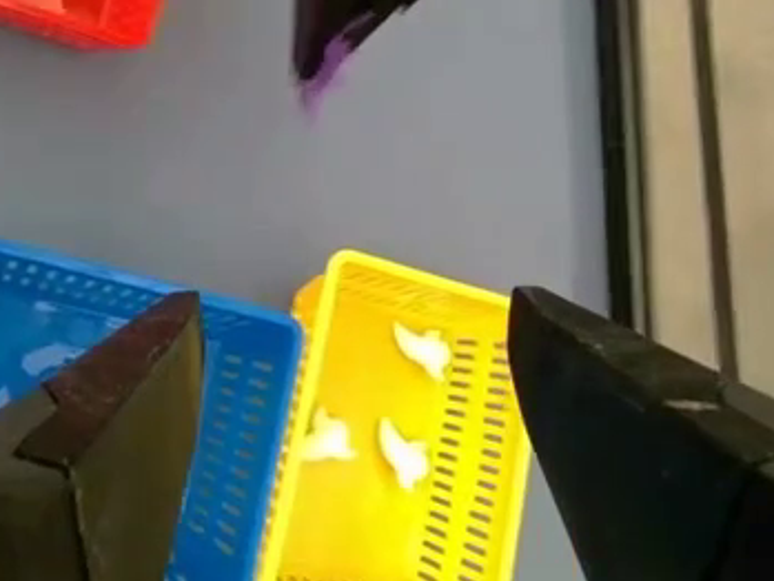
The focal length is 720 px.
Q: Which sideways direction is away from the yellow basket @ (373, 546) for the gripper, left or right?
A: left
Q: Based on this camera view, which vertical direction (down or up) decreases the gripper's distance from the yellow basket @ (373, 546)?
A: down
Q: If the gripper moves 0.27 meters forward, will its fingertips undershoot the yellow basket @ (373, 546)?
A: No.
